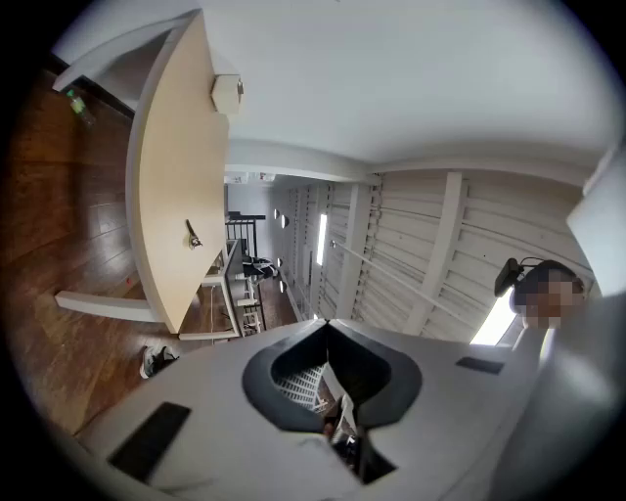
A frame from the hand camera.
Operator: Check which of point <335, 210> and point <424, 314> is farther from the camera.
Robot: Point <335, 210>
Operator: If you measured from the camera, would point <374, 118> or point <372, 207> be closer?
Robot: Point <374, 118>
Operator: What's the z-distance of point <323, 231> from the camera?
Robot: 3.09 m
Operator: Tell me the distance from the camera to point <423, 136>.
Robot: 0.79 m
Operator: How far from the camera would you say point <404, 206> is?
Robot: 1.84 m
Operator: What distance is there between point <374, 118> and point <335, 210>?
Robot: 2.86 m
